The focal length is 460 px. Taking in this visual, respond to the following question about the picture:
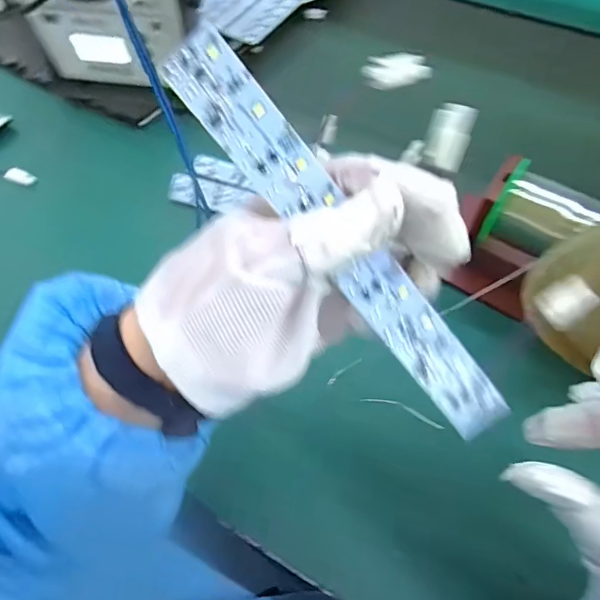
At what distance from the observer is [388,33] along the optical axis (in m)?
0.675

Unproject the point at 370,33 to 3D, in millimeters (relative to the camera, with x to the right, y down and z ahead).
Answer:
(103, -390, 678)

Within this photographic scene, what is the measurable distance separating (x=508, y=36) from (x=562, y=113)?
13.1 centimetres

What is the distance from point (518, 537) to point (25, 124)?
23.46 inches

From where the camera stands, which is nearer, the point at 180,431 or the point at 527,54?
the point at 180,431

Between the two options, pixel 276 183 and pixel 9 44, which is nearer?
pixel 276 183

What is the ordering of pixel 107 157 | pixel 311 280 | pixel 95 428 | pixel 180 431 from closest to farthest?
pixel 311 280, pixel 95 428, pixel 180 431, pixel 107 157

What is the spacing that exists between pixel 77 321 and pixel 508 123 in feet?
2.045

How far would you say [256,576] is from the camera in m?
0.418

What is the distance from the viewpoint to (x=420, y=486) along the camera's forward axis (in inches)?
12.23

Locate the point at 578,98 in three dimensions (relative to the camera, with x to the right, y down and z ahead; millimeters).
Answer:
(338, -244, 561)

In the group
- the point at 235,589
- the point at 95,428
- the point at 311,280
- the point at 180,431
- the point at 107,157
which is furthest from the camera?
the point at 107,157

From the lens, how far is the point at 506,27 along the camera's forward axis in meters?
0.609

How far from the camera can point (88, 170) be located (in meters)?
0.529

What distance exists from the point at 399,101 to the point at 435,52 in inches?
3.09

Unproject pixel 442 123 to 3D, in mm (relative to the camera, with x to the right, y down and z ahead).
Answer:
(61, -75, 196)

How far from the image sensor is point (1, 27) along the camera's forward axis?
55.5 centimetres

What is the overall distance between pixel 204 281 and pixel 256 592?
0.357 m

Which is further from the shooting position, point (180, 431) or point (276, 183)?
point (180, 431)

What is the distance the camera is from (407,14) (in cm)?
66.0

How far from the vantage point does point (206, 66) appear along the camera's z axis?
0.162m

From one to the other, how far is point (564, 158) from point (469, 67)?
19.0 cm

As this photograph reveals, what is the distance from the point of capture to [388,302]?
19.0 cm
